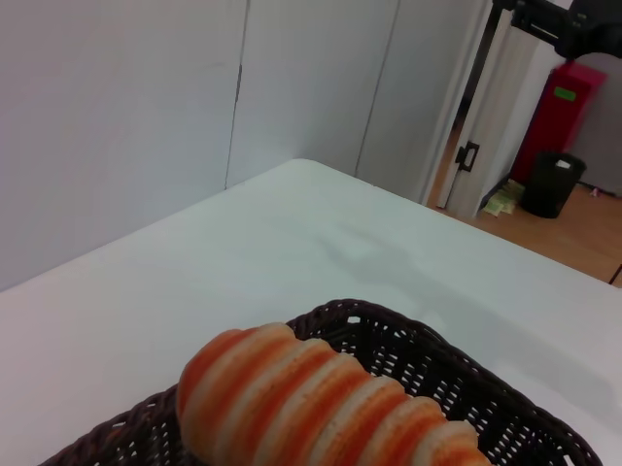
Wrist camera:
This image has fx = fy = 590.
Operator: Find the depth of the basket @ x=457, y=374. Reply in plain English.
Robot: The depth is 16.4 inches.
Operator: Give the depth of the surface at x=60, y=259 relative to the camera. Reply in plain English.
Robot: Its depth is about 21.9 inches.
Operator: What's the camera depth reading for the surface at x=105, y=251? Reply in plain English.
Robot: Looks like 23.3 inches.
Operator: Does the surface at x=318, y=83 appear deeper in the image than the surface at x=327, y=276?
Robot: Yes.
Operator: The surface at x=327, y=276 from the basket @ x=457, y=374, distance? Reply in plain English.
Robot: ~9.0 inches
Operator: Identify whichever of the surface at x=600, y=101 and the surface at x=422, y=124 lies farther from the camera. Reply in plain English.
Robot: The surface at x=600, y=101 is the farther one.
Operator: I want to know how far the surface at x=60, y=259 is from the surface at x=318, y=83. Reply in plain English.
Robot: That's roughly 16.9 inches.
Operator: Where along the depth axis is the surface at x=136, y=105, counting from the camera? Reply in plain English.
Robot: I'd say 21.5 inches.
